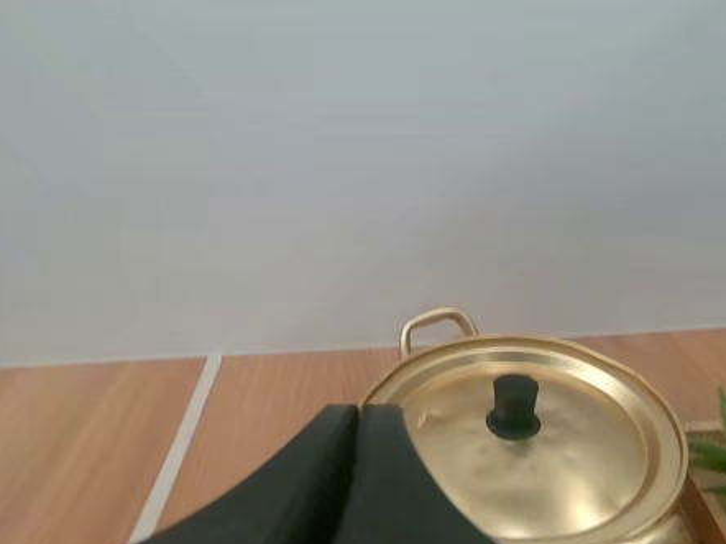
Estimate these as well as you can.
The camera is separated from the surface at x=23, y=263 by 0.523 m.
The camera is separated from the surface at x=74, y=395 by 0.513 m.
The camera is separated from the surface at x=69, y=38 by 0.445 m.
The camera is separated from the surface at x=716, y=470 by 0.337 m.
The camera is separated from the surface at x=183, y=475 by 0.422 m.
